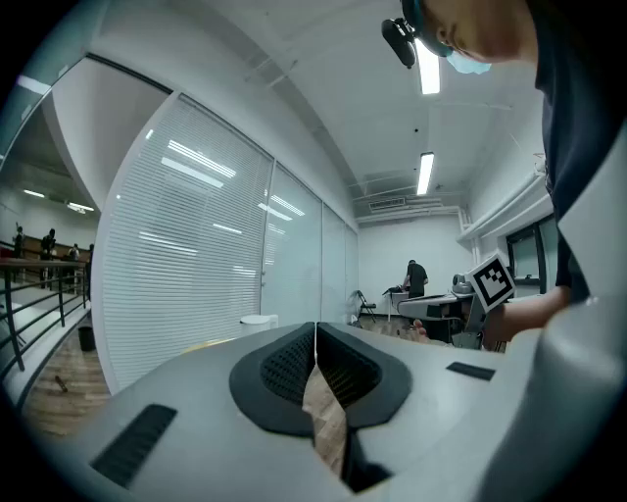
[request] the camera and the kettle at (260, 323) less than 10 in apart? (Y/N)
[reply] N
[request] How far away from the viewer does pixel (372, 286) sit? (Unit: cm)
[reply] 399 cm
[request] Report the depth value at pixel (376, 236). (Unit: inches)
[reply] 166 in
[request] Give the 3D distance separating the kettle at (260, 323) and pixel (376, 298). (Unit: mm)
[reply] 3955 mm
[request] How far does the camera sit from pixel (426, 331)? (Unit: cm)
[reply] 19 cm
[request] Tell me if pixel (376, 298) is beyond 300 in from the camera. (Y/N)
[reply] N
